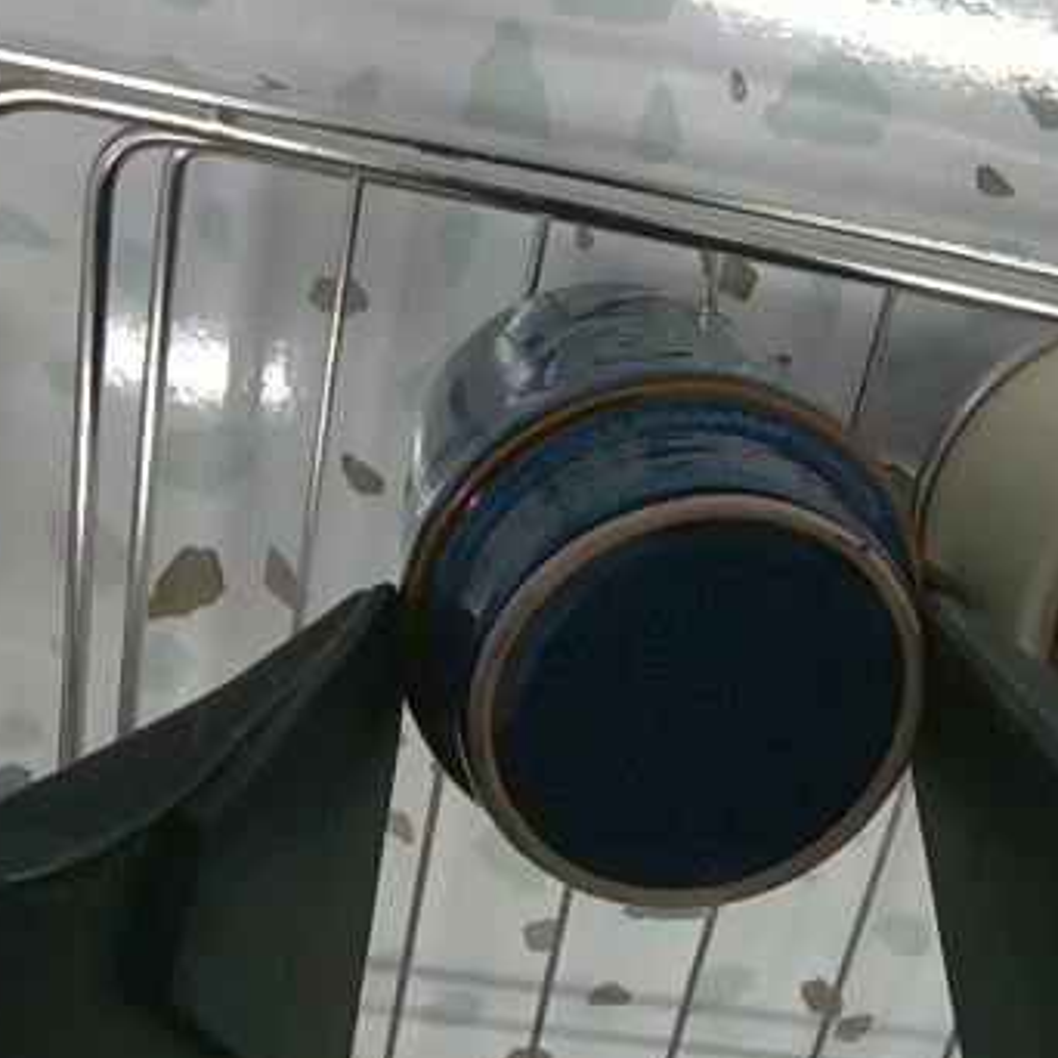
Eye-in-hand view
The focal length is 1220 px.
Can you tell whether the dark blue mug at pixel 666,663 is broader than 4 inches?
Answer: No.
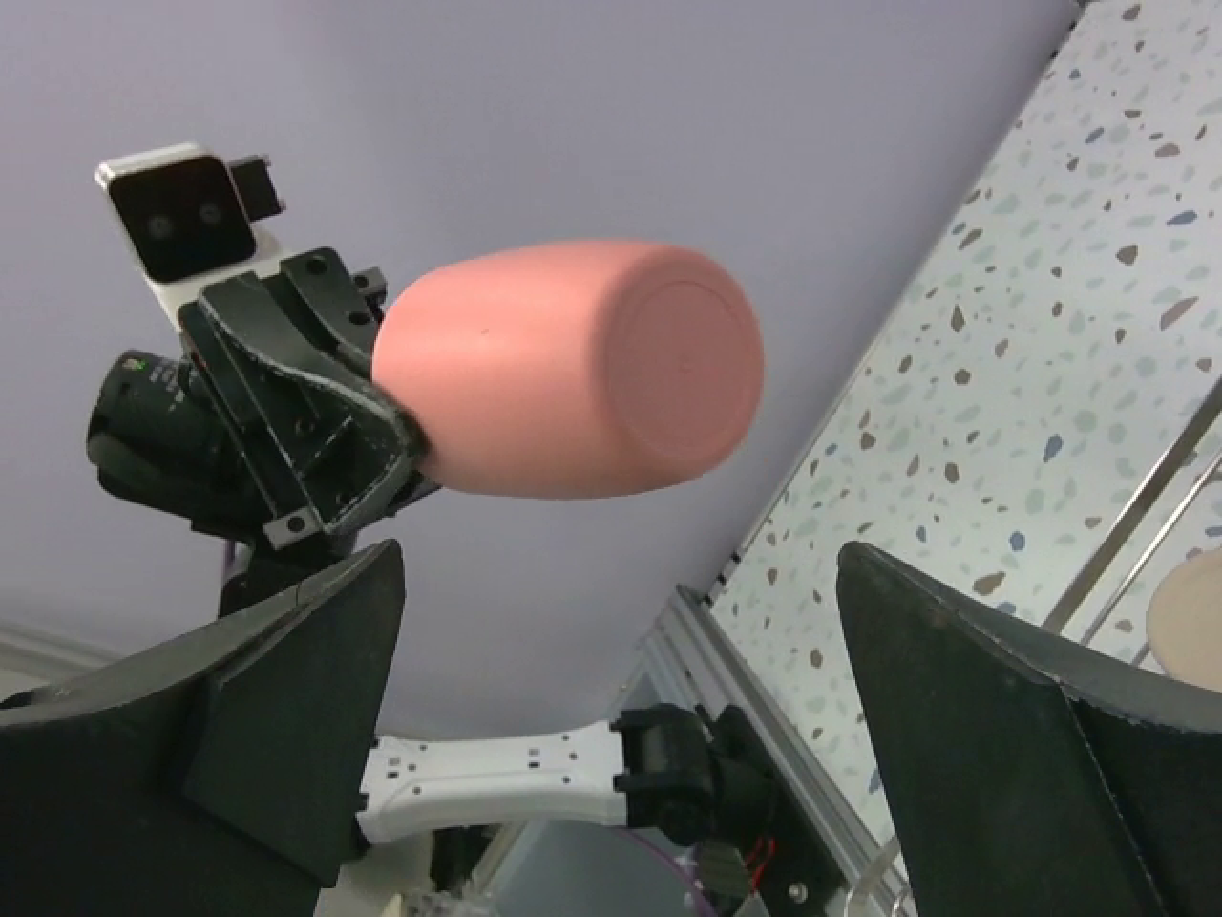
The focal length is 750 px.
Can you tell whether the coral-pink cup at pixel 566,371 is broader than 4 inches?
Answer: No.
